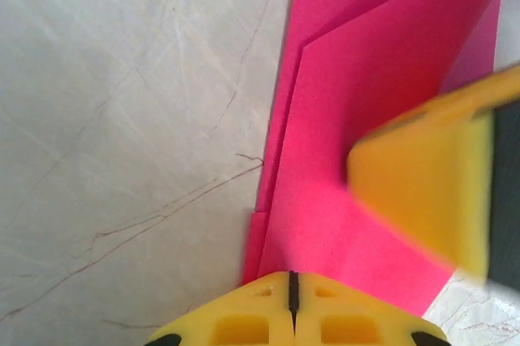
Find the left/right offset of the paper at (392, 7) relative to the tips of the gripper. [inches]
right: 1.1
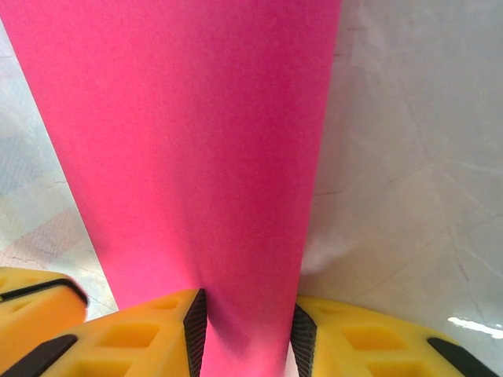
Find the left/right offset of the pink paper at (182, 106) relative to the tips of the gripper. [inches]
left: 0.6
